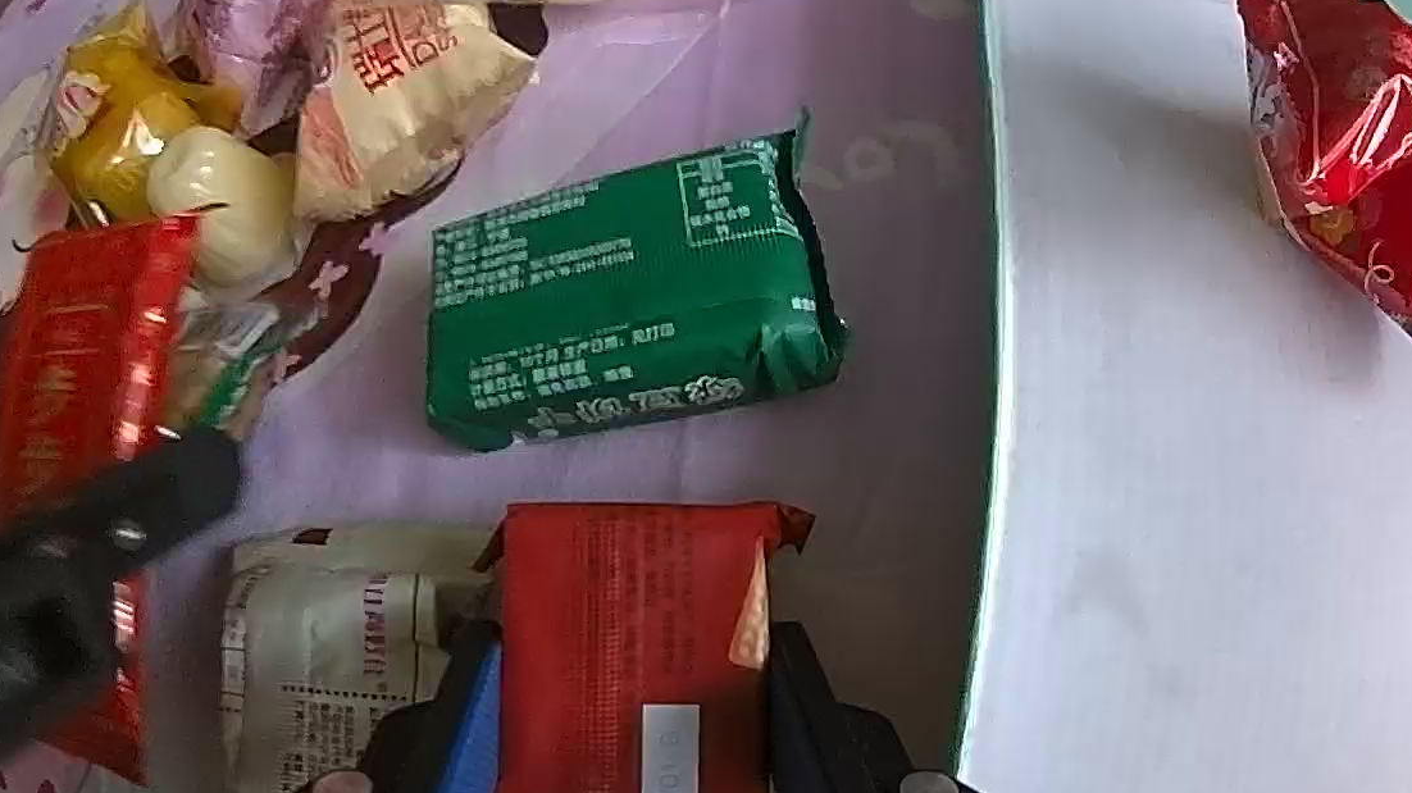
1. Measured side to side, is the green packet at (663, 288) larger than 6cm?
No.
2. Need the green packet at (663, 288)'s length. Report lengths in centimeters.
~7.1cm.
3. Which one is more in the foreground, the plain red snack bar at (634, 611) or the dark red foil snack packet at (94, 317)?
The plain red snack bar.
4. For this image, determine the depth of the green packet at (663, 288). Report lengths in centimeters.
~12.9cm.
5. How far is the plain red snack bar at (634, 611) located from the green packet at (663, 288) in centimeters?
~5.3cm.
